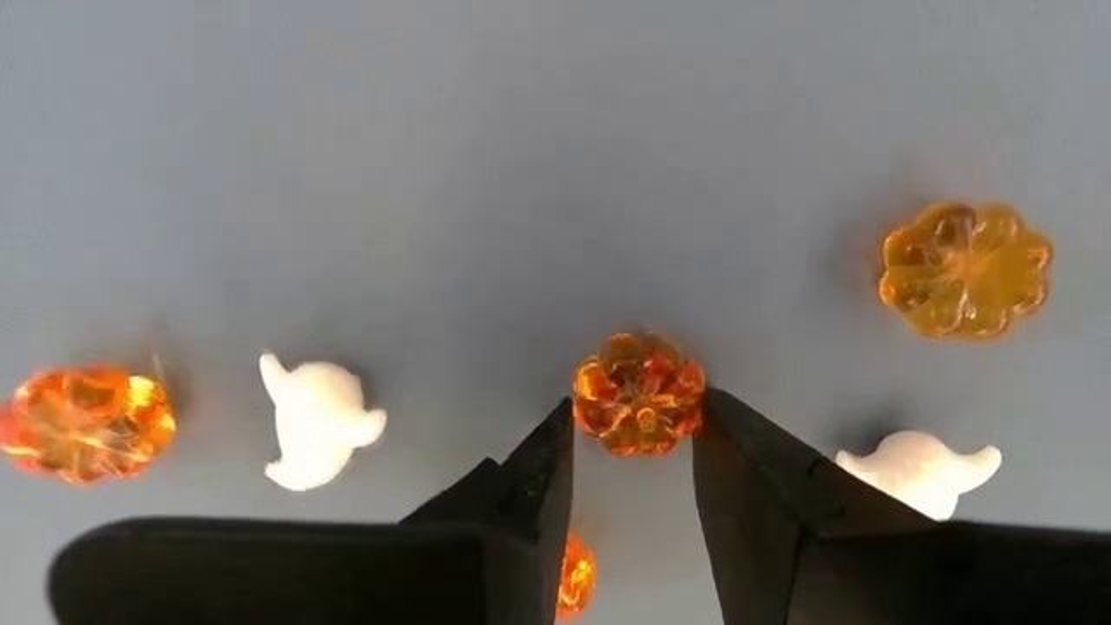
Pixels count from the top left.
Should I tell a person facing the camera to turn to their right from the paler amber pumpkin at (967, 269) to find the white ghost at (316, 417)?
yes
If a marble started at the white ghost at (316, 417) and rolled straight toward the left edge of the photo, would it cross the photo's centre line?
no
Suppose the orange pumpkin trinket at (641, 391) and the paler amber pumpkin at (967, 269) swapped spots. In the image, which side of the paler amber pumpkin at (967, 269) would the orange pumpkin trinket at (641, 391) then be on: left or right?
right
